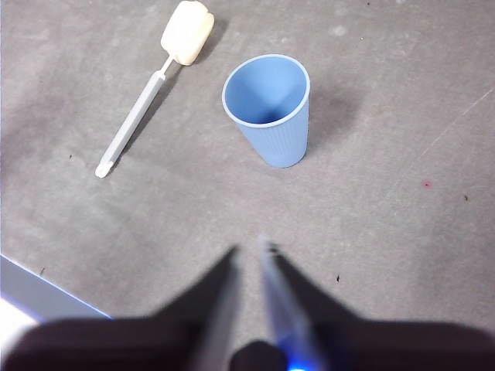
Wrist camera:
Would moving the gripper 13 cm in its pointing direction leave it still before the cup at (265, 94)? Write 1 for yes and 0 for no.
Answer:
1
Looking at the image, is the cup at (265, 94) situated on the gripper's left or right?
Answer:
Right
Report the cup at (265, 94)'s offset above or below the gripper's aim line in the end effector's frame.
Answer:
Up: 2.6 cm
